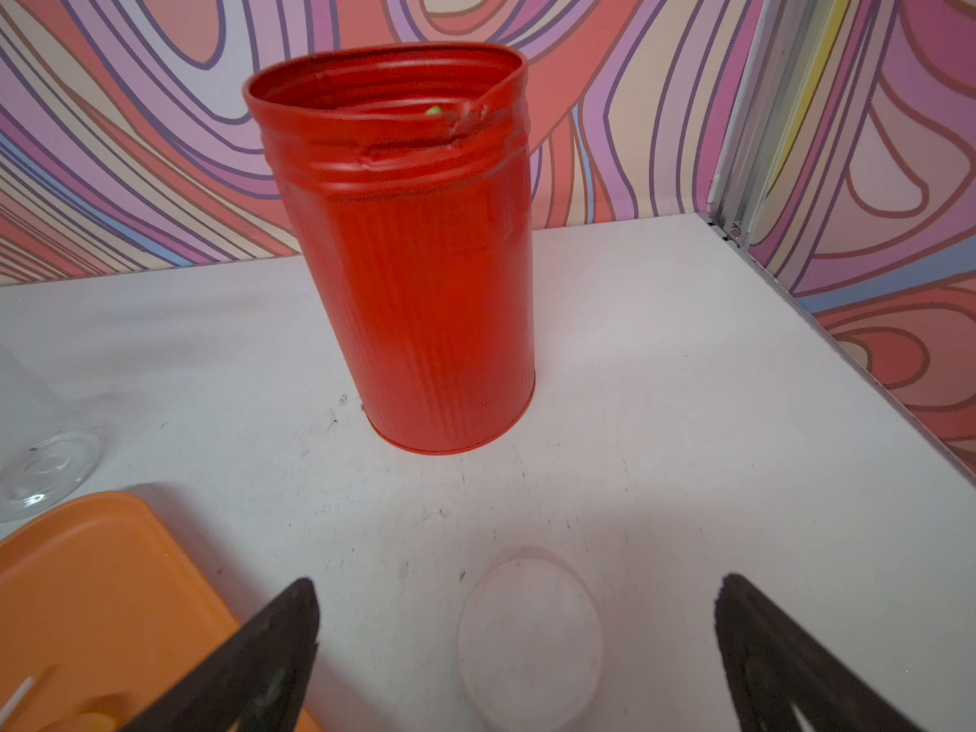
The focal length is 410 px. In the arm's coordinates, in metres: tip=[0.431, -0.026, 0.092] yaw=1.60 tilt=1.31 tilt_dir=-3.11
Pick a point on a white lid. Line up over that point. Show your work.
White lid: at (531, 631)
Spot straight below the gripper: (525, 684)
Offset right in the picture: about 0.002 m
Offset up in the picture: about 0.016 m
Picture right, in the arm's axes = (cos(yaw), sin(yaw)) = (cos(1.60), sin(1.60)) = (-0.029, 1.000)
Picture up, in the arm's axes = (-sin(yaw), cos(yaw)) = (-1.000, -0.029)
Move = offset right * picture right + offset up * picture up = 0.002 * (-0.029, 1.000) + 0.016 * (-1.000, -0.029) = (-0.016, 0.002) m
Target = tip + move = (0.431, -0.026) + (-0.016, 0.002) = (0.415, -0.024) m
Distance to move = sqrt((-0.016)^2 + 0.002^2) = 0.016 m
Lined up before the move (within 0.02 m)? 0.016 < 0.02, so yes
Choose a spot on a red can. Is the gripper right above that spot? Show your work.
Red can: at (392, 128)
Spot straight below the gripper: (525, 684)
Offset right in the picture: about -0.038 m
Offset up in the picture: about 0.096 m
Picture right, in the arm's axes = (cos(yaw), sin(yaw)) = (cos(1.60), sin(1.60)) = (-0.029, 1.000)
Picture up, in the arm's axes = (-sin(yaw), cos(yaw)) = (-1.000, -0.029)
Move = offset right * picture right + offset up * picture up = -0.038 * (-0.029, 1.000) + 0.096 * (-1.000, -0.029) = (-0.095, -0.041) m
Target = tip + move = (0.431, -0.026) + (-0.095, -0.041) = (0.336, -0.067) m
Distance to move = sqrt((-0.095)^2 + (-0.041)^2) = 0.103 m
Lined up (within 0.02 m)? 0.103 >= 0.02, so no
